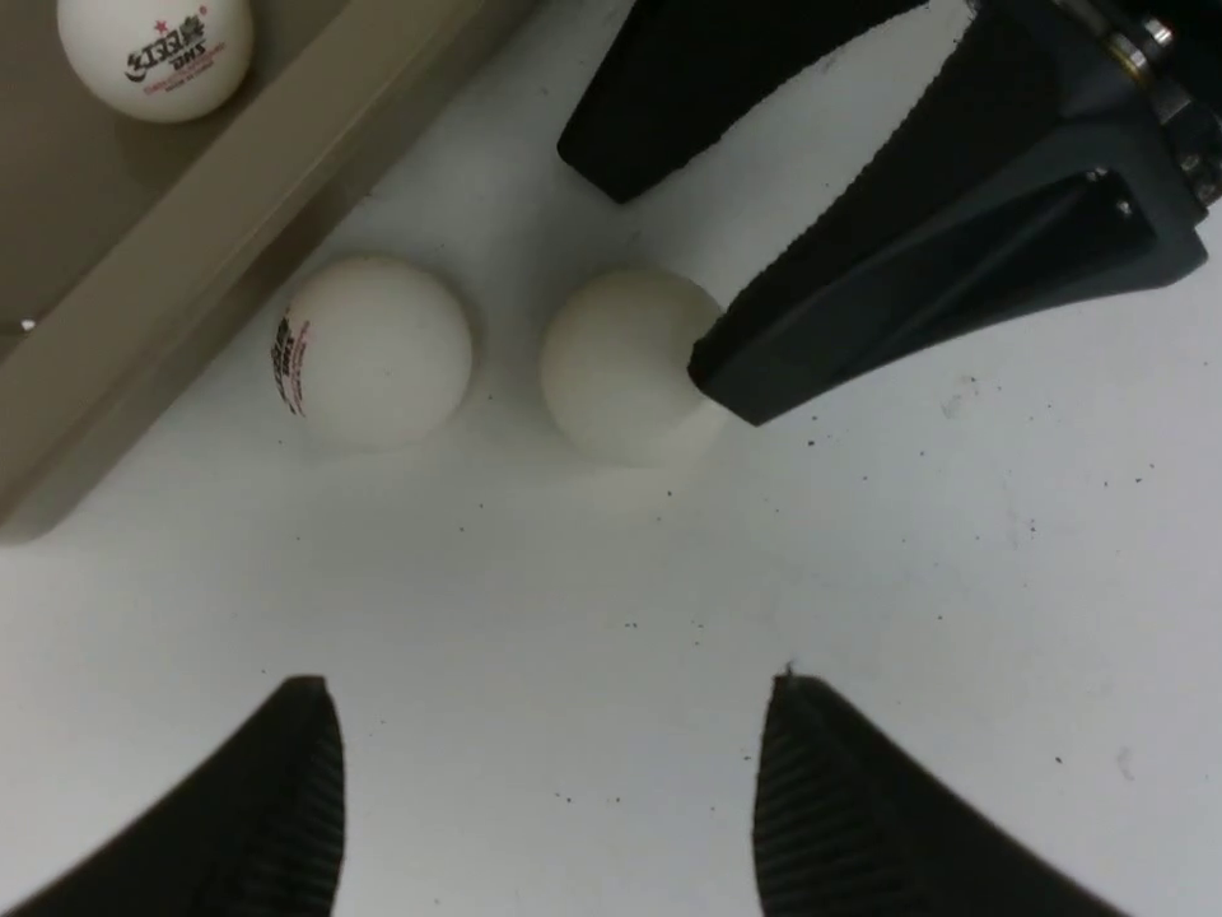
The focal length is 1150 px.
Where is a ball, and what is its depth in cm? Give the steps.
Pixel: (376, 345)
Edge pixels: (286, 314), (464, 396)
Size in pixels = √((464 − 286)² + (396 − 314)²) = 196 px
Physical size ≈ 3.9 cm
Depth = focal length × physical size / size in pixels = 1150 × 3.9 / 196 = 22.9 cm
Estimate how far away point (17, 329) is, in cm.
25.2
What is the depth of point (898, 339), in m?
0.189
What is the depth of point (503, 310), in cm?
26.1
